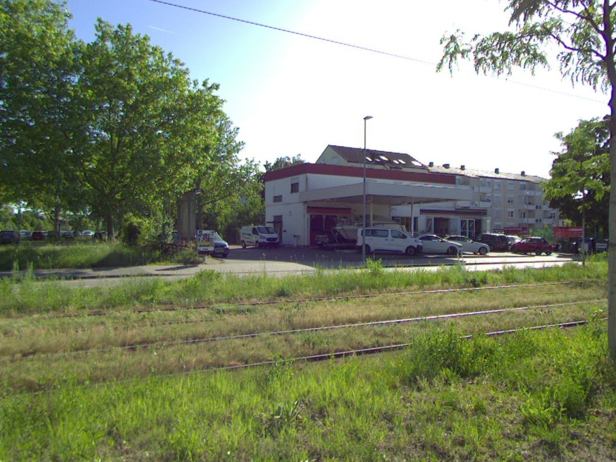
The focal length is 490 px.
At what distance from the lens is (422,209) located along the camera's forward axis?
5089cm

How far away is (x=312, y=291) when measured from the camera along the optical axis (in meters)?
10.8

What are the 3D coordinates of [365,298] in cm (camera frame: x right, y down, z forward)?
(110, 124, 953)

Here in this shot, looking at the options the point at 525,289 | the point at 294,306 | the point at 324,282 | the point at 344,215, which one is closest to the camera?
the point at 294,306

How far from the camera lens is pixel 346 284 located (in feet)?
40.9

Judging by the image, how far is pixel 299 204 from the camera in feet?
146

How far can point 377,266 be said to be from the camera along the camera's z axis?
47.9ft

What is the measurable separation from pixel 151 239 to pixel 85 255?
9512 mm

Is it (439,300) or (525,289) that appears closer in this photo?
(439,300)

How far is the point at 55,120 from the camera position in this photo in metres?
27.3

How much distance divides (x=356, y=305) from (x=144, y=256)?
59.4ft

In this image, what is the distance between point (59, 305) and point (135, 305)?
1.38m

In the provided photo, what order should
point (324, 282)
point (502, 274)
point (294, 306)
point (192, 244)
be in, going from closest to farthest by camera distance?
point (294, 306)
point (324, 282)
point (502, 274)
point (192, 244)

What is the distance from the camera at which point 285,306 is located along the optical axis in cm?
836

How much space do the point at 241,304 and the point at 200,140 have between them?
21481 mm

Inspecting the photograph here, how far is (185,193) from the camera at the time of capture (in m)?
30.0

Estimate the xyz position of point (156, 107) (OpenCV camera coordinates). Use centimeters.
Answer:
(-1101, -863, 3531)

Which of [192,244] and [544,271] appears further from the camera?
[192,244]

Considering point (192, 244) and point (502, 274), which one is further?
point (192, 244)

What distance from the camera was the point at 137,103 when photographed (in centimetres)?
2694

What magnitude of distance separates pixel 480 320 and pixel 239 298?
438 cm

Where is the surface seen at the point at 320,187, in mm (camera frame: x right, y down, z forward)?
(1004, -3405, 39970)

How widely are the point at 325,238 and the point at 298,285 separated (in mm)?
27602
